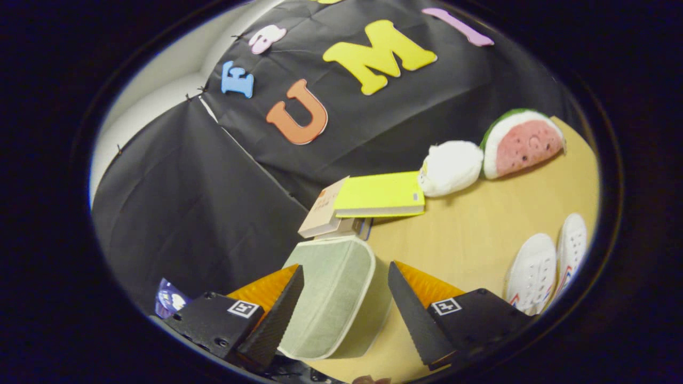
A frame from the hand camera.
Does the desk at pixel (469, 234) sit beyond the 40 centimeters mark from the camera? No
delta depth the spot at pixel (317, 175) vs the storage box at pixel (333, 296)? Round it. Approx. 68 centimeters
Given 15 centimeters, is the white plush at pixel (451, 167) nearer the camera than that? No
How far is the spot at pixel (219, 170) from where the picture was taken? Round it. Approx. 77 centimeters
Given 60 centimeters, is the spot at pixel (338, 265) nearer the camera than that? Yes
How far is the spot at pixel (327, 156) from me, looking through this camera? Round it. Approx. 79 centimeters
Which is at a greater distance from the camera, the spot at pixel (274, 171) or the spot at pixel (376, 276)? The spot at pixel (274, 171)
